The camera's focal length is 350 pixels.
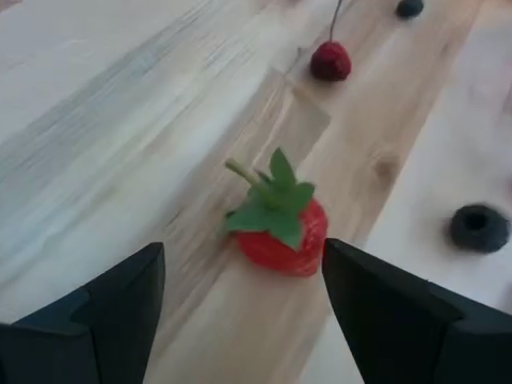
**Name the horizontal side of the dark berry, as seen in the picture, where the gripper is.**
left

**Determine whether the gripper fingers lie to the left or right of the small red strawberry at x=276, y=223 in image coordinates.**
left

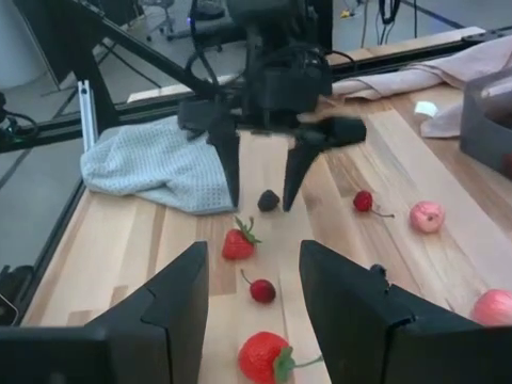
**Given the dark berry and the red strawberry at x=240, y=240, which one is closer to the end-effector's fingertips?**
the red strawberry

